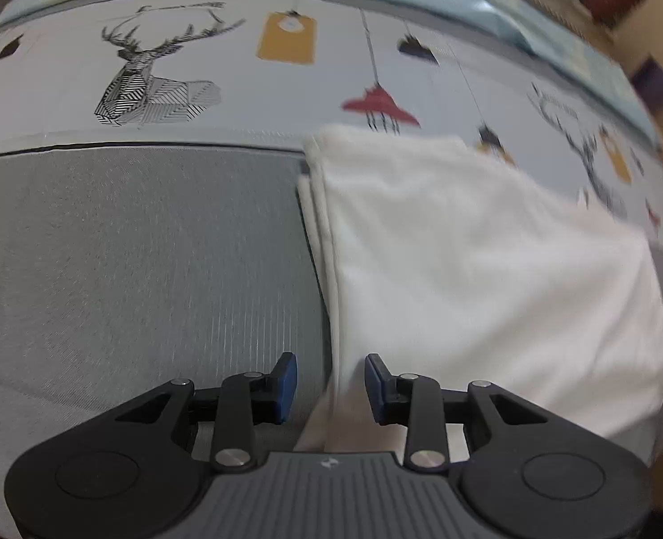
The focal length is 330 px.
From where the picture was taken, the spot at pixel (85, 301) is about 0.181 m away.
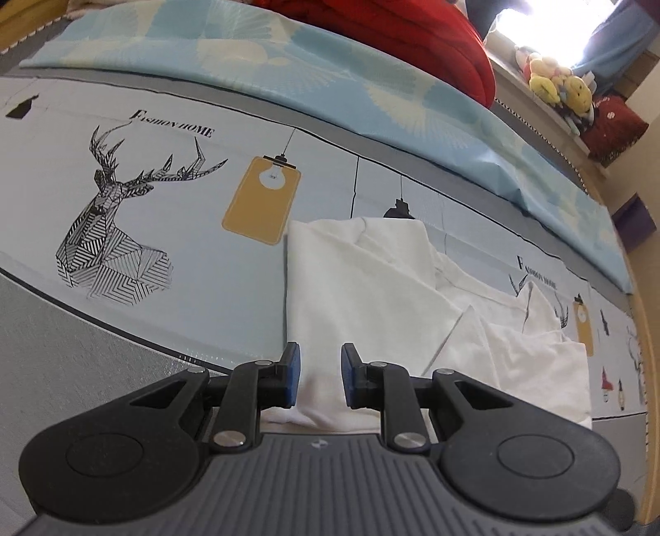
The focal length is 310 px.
From where the picture was taken, the spot at pixel (223, 205) is about 0.290 m away.
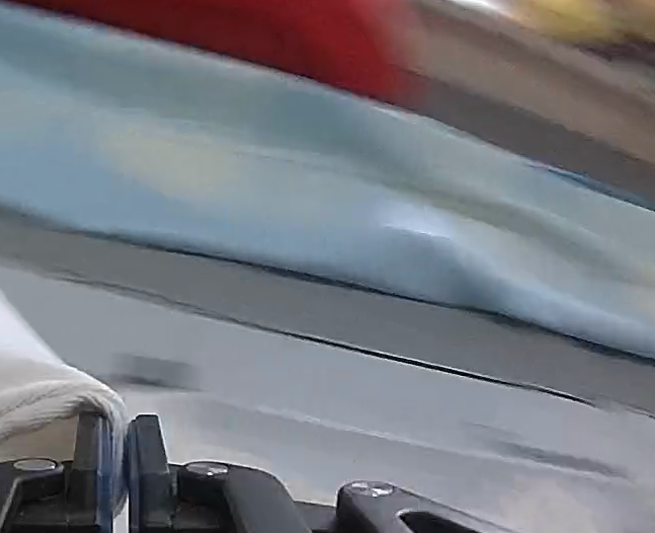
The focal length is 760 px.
From where the picture was taken, the spot at pixel (202, 154) is about 0.622 m away.
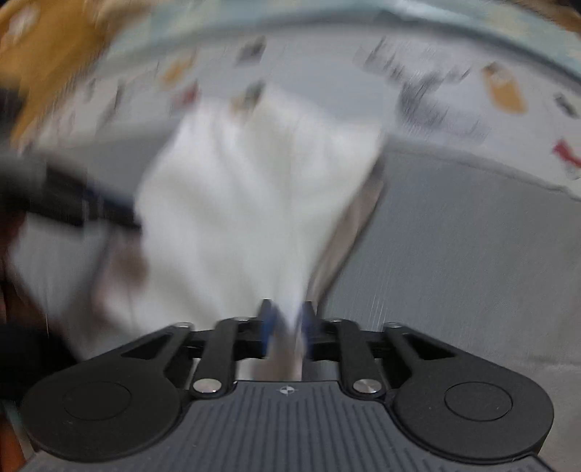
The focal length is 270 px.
From where the picture was taken, the spot at pixel (74, 338) is about 0.272 m away.
